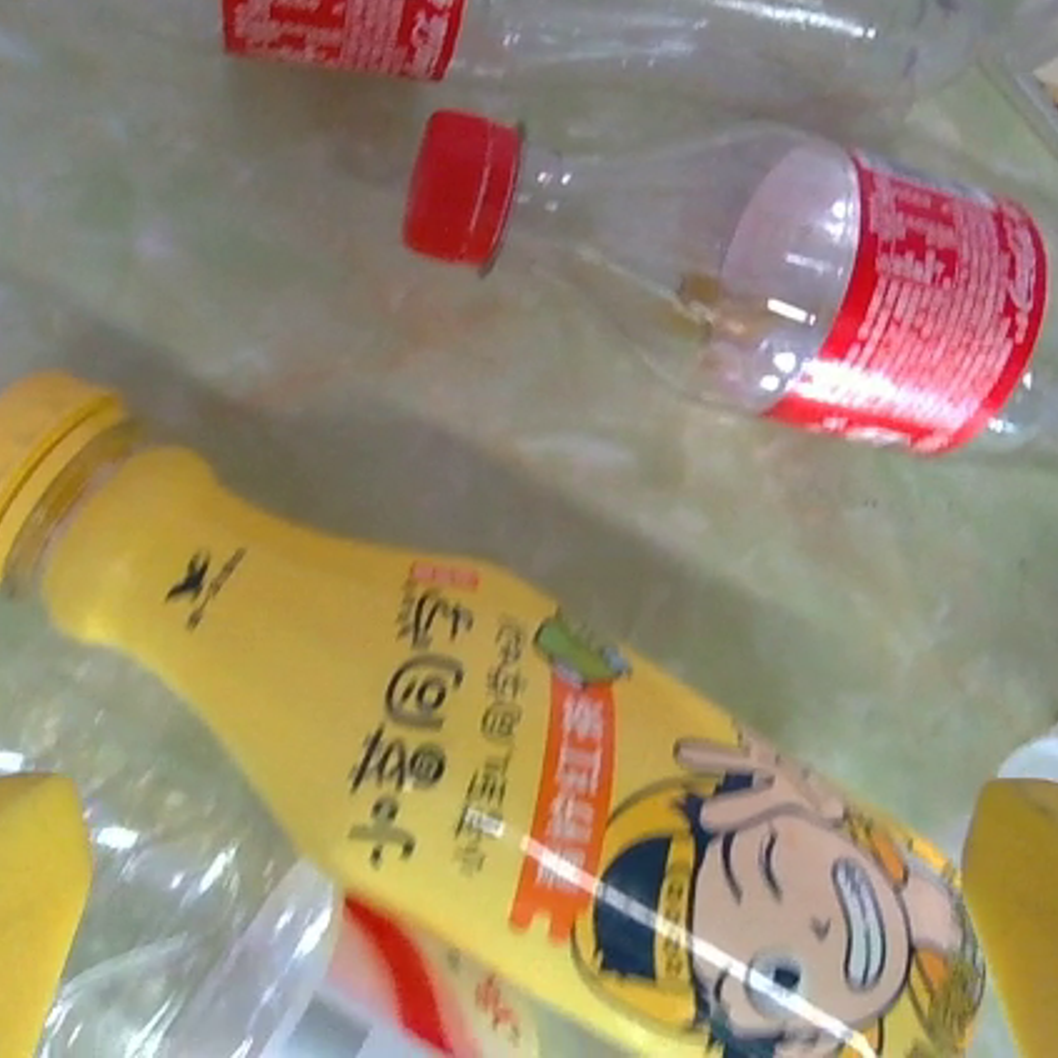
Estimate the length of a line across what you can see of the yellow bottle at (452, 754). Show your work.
Actual size ≈ 6.1 cm
Endpoints: (363, 893), (551, 601)
Size in pixels = √((551 - 363)² + (893 - 601)²) = 347 px
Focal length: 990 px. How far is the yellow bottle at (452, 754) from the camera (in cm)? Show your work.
Depth = focal length · actual size / size in pixels = 990 · 6.1 / 347 = 17.4 cm
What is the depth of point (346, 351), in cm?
22.7
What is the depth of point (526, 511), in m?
0.236
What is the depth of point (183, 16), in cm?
19.1
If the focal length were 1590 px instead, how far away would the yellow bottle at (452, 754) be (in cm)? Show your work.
Depth = focal length · actual size / size in pixels = 1590 · 6.1 / 347 = 28.0 cm
